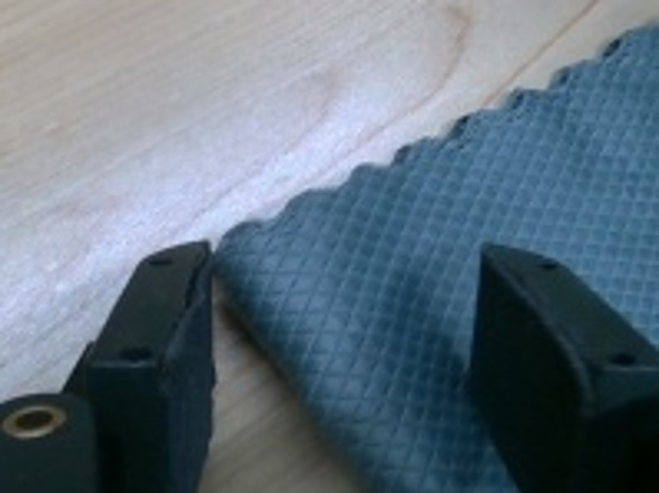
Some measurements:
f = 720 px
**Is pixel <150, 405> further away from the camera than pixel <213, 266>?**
No

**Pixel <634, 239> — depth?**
I'd say 5.0 inches.

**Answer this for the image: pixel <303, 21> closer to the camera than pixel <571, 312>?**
No

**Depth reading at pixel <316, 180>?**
About 4.9 inches from the camera.

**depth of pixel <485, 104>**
I'd estimate 5.5 inches.

